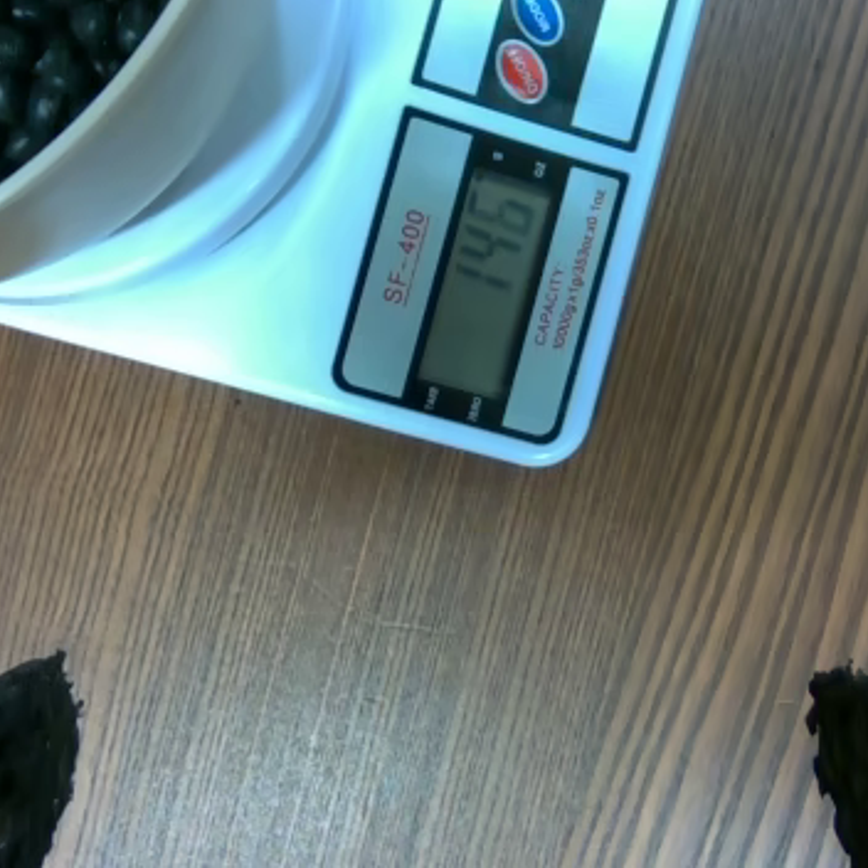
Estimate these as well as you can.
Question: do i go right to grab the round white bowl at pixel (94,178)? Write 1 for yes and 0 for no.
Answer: 0

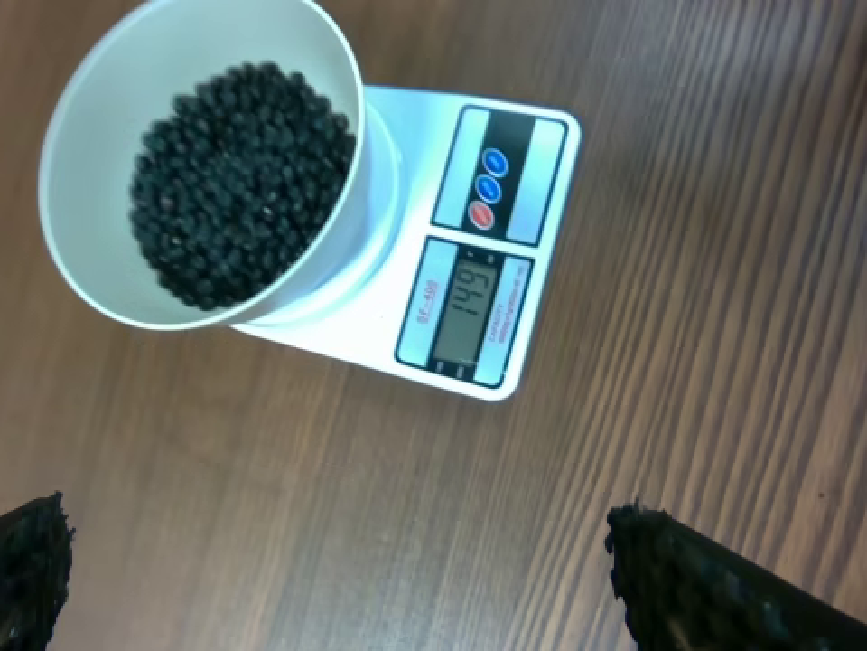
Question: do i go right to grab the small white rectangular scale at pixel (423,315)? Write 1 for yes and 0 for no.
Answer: 1

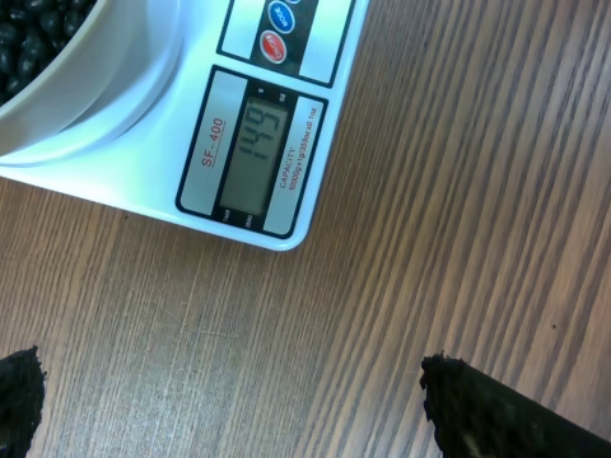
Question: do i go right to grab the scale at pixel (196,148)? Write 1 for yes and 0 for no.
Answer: 0

